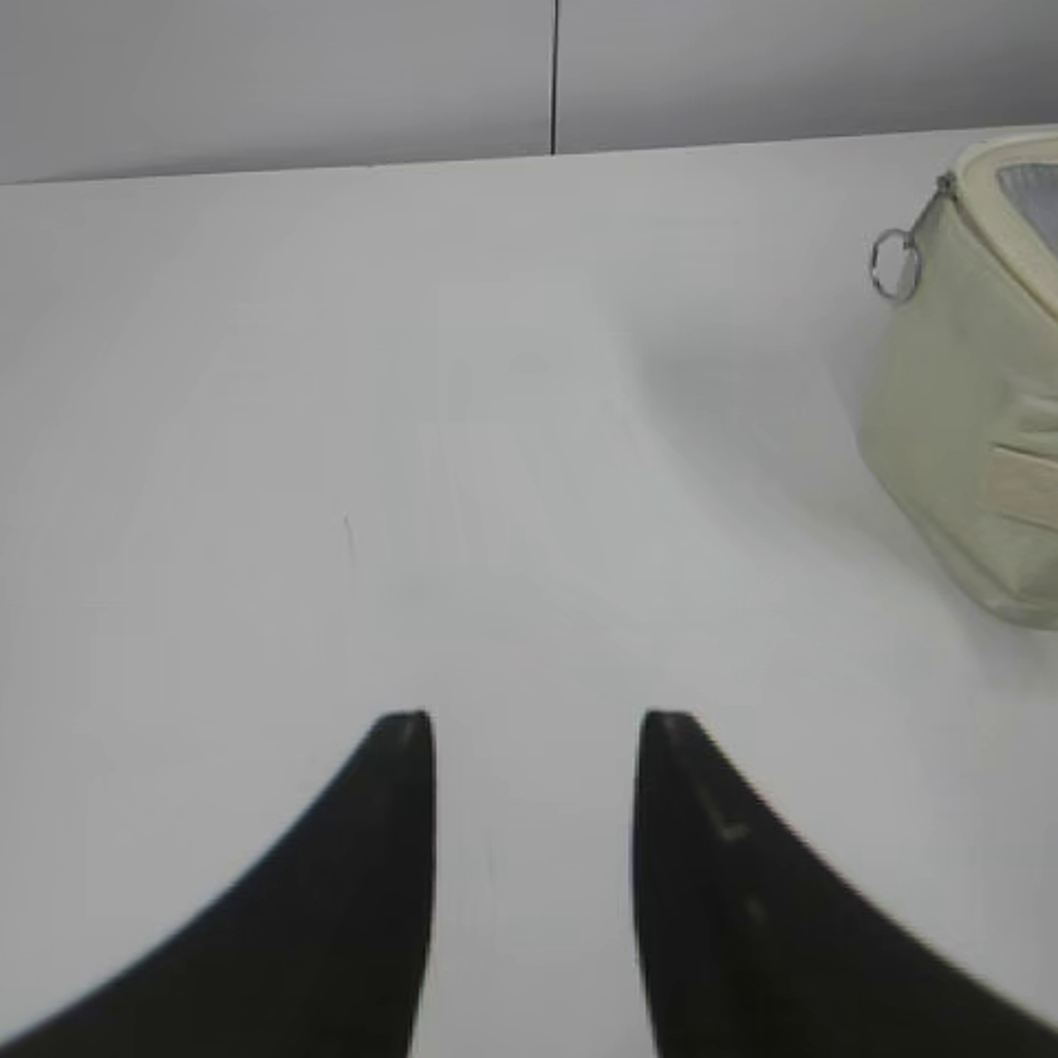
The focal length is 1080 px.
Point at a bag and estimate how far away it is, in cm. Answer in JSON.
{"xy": [1039, 417], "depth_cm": 39.1}
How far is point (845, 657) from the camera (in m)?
0.44
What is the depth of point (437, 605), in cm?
47.1
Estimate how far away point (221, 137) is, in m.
0.74
